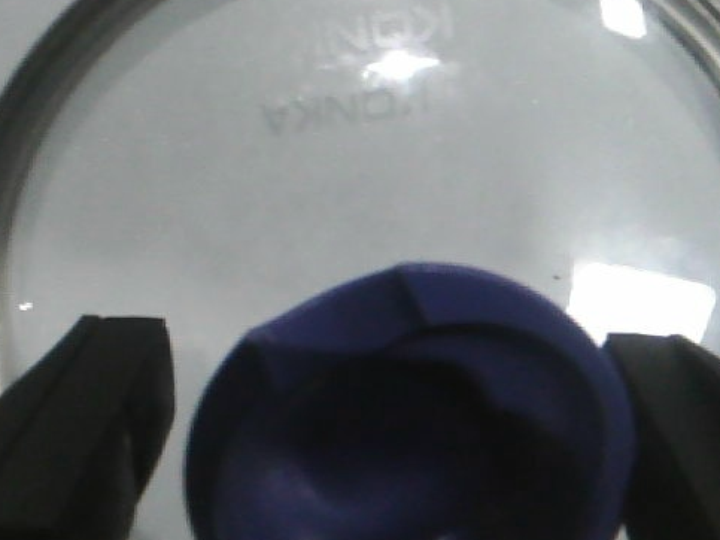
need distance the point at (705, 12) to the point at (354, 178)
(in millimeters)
77 millimeters
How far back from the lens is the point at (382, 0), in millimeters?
141 millimeters
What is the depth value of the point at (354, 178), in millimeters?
151 millimeters
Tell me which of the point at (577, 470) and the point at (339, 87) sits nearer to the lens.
The point at (577, 470)
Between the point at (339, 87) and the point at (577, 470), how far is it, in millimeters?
86 millimeters
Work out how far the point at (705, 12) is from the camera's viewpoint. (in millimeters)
138 millimeters
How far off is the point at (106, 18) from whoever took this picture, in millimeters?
141 millimeters
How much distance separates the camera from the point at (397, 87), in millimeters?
145 millimeters
